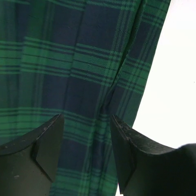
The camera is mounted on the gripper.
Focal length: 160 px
Q1. The spot at (149, 37) or the spot at (7, 147): which one is nearer the camera?
A1. The spot at (7, 147)

Q2. Which is closer to the camera if you compare the spot at (38, 166) and the spot at (184, 65)?
A2. The spot at (38, 166)

Q3. How far do you reckon the tartan cloth at (62, 61) is from the spot at (7, 147)? Use centimetres. Roughly is fine. Spell it out.
A3. Fourteen centimetres

Q4. How far does the tartan cloth at (62, 61) lie from the point of view of this shot? Use centimetres. Roughly is fine. Spell it out.
A4. Twenty centimetres

Q5. How far would I have to move to get from the spot at (149, 37) to the spot at (38, 166) in a straight line? Use centimetres. Roughly is fine. Spell it out.
A5. Eighteen centimetres

Q6. What depth does the camera see the spot at (117, 65) at? Use centimetres. Roughly is fine. Spell it out.
A6. Nineteen centimetres

Q7. Is the spot at (173, 30) more than 11 centimetres from where the picture was taken?
A7. Yes

Q8. What is the direct line distance between the spot at (184, 65) and the spot at (117, 65)? Use centimetres. Roughly is fine. Spell it out.
A8. Ten centimetres

